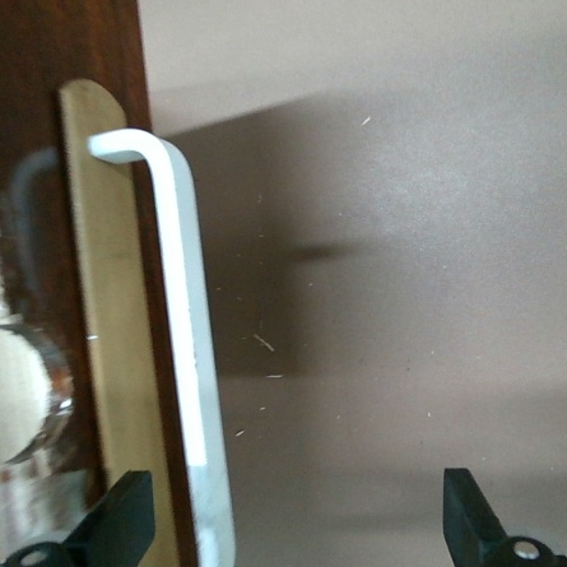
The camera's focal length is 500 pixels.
- How far is the handle seen at (117, 147) displaced vertically from the end effector's aim, in the end effector frame? Give it in millimeters.
= 113 up
- Estimate how far the handle seen at (117, 147) sits to the left or right of the gripper tips. Give it in millimeters.
= 62 to the left
- how much further does the gripper need to advance to be level with the handle seen at (117, 147)
Give it in millimeters. Leave out the unit.
= 12
